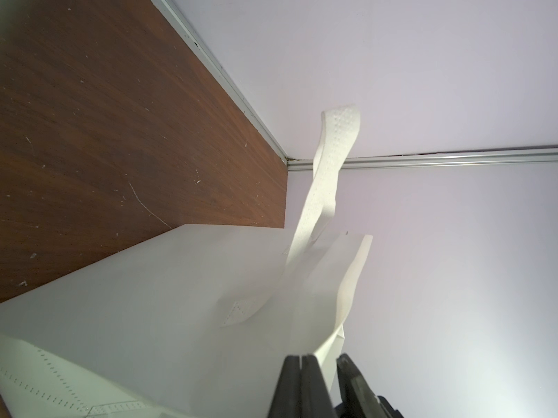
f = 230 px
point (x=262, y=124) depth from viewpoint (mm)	685
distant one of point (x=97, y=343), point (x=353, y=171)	point (x=353, y=171)
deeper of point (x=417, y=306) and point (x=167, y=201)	point (x=417, y=306)
